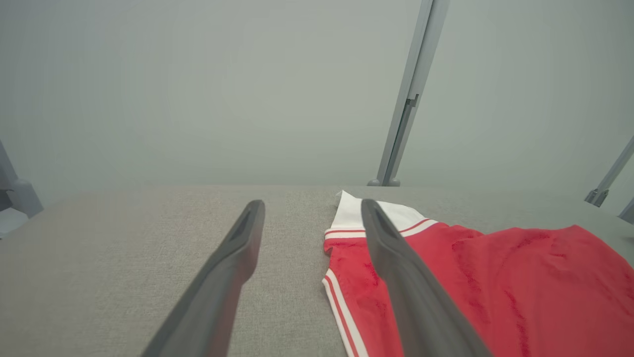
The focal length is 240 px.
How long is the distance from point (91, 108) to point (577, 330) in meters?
0.904

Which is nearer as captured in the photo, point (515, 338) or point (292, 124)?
point (515, 338)

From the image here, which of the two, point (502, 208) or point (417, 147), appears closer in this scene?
point (502, 208)

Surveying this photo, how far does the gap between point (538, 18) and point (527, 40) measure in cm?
5.9

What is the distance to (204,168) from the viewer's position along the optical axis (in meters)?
0.666

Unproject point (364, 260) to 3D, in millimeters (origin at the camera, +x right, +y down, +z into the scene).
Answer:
(50, 78, 259)

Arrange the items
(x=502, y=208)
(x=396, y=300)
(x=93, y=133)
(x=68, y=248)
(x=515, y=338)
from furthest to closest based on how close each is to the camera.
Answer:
(x=93, y=133) → (x=502, y=208) → (x=68, y=248) → (x=515, y=338) → (x=396, y=300)

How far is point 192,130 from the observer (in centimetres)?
61.6

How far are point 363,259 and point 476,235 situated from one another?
153 millimetres

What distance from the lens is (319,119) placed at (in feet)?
2.192

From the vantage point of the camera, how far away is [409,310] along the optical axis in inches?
2.57

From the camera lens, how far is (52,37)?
1.546 feet

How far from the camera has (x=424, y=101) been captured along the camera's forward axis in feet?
2.319

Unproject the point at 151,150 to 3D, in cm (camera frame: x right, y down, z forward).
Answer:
(-43.1, -9.6, 61.8)

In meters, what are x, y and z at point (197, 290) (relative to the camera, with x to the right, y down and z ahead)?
(-0.032, 0.028, 0.065)

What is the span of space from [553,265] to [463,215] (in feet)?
0.422

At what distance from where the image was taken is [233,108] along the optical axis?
2.009ft

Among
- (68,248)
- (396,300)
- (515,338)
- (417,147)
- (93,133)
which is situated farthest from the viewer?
(417,147)

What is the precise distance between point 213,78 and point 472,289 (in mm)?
638

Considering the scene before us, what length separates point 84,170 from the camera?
0.604 metres

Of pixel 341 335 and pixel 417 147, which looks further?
pixel 417 147

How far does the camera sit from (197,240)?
0.279 metres

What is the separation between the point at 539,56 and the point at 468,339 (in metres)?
0.992
